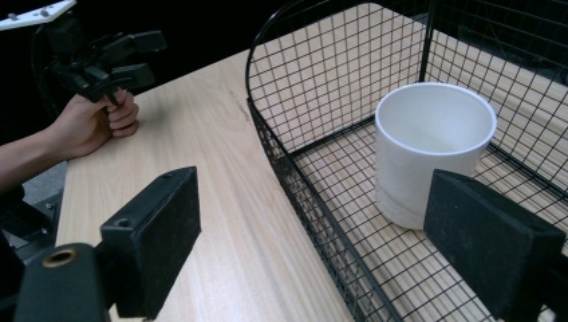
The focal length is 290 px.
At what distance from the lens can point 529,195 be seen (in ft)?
0.842

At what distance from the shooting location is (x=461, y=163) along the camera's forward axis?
0.176m

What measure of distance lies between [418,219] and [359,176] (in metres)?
0.085

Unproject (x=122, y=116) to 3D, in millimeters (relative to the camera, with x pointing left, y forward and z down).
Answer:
(226, 407, -63)

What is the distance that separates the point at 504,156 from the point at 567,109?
101 mm

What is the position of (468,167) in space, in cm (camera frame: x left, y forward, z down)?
(-11.6, 18.2, 0.4)

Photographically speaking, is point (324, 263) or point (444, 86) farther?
point (324, 263)

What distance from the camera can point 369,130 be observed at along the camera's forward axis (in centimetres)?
34.6

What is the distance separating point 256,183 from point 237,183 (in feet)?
0.074

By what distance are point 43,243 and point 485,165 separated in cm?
151.1

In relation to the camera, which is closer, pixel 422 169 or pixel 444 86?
pixel 422 169

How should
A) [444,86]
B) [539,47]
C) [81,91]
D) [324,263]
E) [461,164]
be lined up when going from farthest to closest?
[539,47]
[81,91]
[324,263]
[444,86]
[461,164]

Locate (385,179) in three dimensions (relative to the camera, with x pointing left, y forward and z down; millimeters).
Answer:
(-77, 220, 14)

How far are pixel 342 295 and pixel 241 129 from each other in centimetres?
24.6

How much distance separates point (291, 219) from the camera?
289 mm

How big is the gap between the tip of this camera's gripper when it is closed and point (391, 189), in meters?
0.132

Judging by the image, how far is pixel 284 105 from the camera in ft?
1.359

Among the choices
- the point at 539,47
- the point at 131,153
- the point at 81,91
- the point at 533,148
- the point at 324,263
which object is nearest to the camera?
the point at 324,263

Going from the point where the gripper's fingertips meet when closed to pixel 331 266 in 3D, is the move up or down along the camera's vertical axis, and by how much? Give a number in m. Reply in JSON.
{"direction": "down", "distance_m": 0.082}

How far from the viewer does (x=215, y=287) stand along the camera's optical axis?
0.850 ft

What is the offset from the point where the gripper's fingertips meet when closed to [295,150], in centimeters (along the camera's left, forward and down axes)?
(-0.5, 22.7, -1.8)

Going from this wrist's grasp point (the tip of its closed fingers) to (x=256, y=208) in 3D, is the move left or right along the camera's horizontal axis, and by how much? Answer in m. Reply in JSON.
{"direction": "left", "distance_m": 0.037}

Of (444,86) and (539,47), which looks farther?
(539,47)

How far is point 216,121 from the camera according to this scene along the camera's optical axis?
1.378ft

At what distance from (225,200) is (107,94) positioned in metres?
0.202

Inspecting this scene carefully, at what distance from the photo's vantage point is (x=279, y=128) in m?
0.384

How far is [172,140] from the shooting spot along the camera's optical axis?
41.2cm
